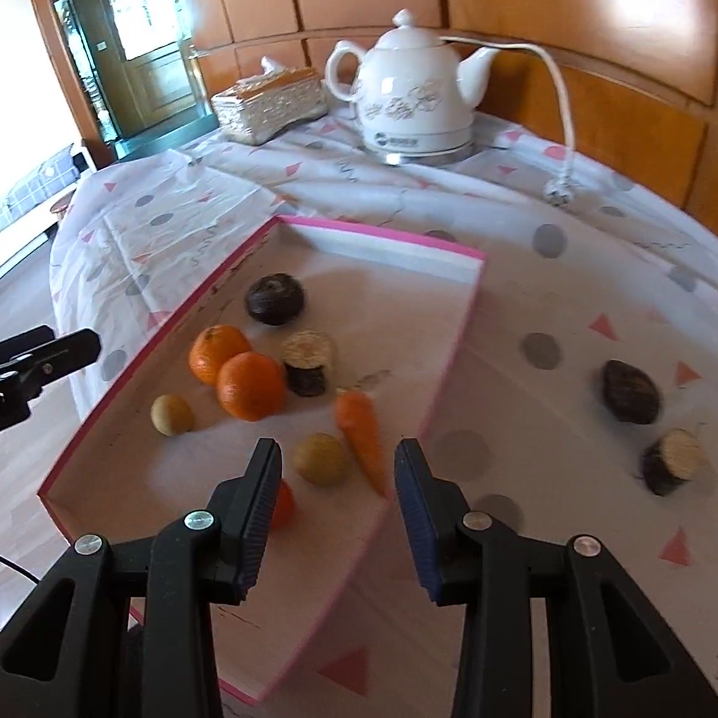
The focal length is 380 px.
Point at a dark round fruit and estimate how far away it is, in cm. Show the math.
Location: (275, 298)
Edges: (248, 314), (302, 286)
Size in the image = sqrt((302 - 248)^2 + (314 - 286)^2) = 61 px
True size: about 4.3 cm
Distance = focal length * true size / size in the image = 380 * 4.3 / 61 = 26.8 cm
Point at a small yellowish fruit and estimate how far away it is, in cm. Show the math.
Location: (322, 458)
Edges: (297, 448), (349, 471)
Size in the image = sqrt((349 - 297)^2 + (471 - 448)^2) = 57 px
True size: about 2.9 cm
Distance = focal length * true size / size in the image = 380 * 2.9 / 57 = 19.3 cm
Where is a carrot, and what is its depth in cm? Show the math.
Location: (362, 429)
Edges: (348, 389), (375, 490)
Size in the image = sqrt((375 - 348)^2 + (490 - 389)^2) = 105 px
True size: about 5.6 cm
Distance = focal length * true size / size in the image = 380 * 5.6 / 105 = 20.3 cm
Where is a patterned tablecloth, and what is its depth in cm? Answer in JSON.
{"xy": [561, 300], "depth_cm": 25.2}
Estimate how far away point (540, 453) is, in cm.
18.7
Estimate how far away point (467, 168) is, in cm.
39.2
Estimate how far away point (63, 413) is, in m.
0.941
